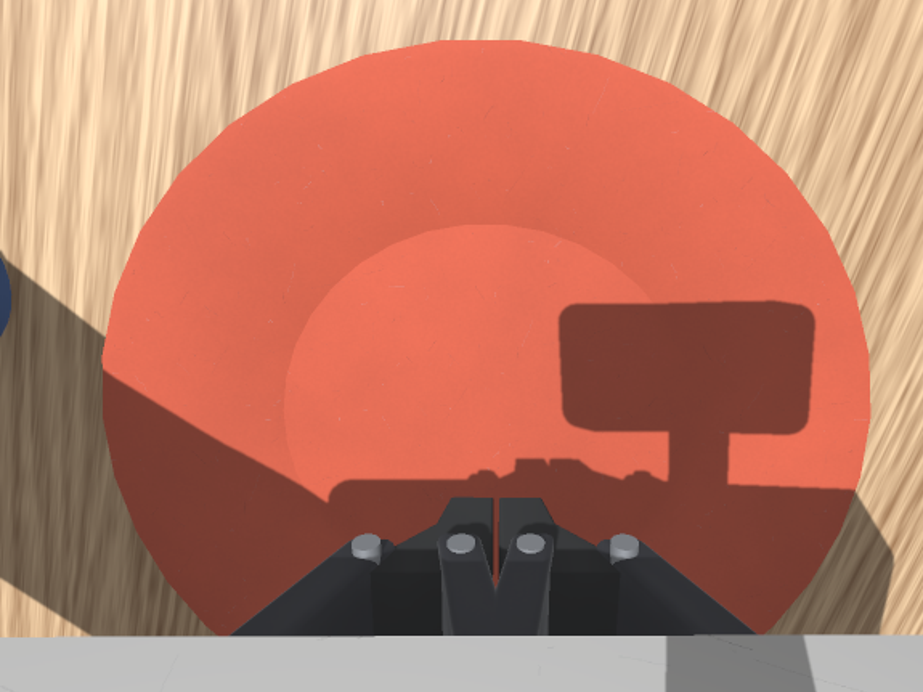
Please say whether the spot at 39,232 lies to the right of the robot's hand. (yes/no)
no
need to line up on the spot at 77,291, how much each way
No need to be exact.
11 cm to the left / 3 cm up
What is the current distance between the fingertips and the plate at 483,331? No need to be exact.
6 cm
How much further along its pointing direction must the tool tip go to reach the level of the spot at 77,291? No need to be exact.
6 cm
